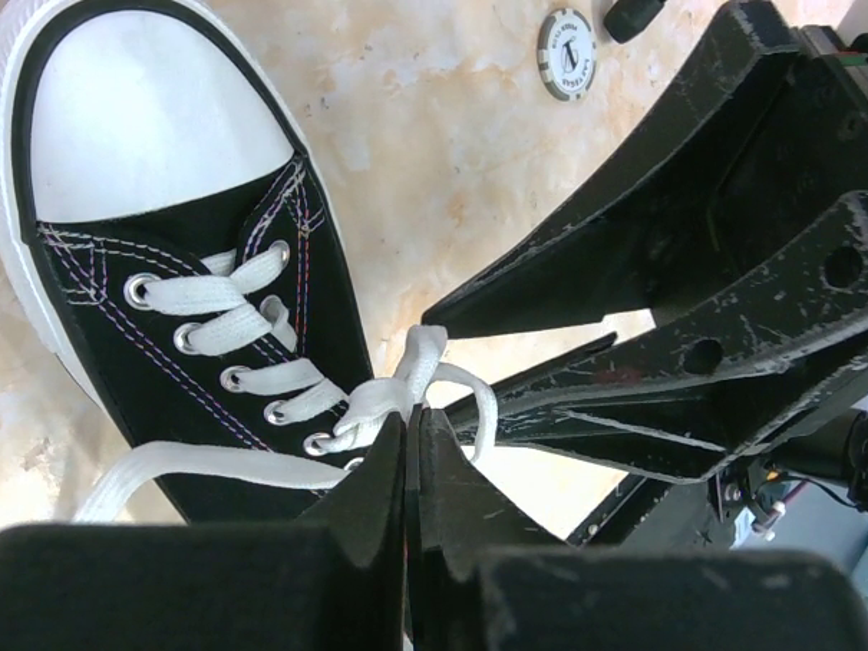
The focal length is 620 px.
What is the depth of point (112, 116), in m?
0.139
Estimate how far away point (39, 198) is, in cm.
13.9
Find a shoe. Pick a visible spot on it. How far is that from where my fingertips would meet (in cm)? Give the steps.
Where the fingertips would meet: pixel (418, 424), depth ≈ 14.9 cm
Shoe: pixel (168, 235), depth ≈ 15.2 cm
Ahead = object depth - fingertip depth = 15.2 - 14.9 = 0.3 cm
Right of the fingertips ≈ -6.1 cm
Down from the fingertips ≈ -4.6 cm
Distance = √(ahead² + right² + down²) = √(0.3² + (-6.1)² + (-4.6)²) = 7.6 cm
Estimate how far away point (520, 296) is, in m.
0.193
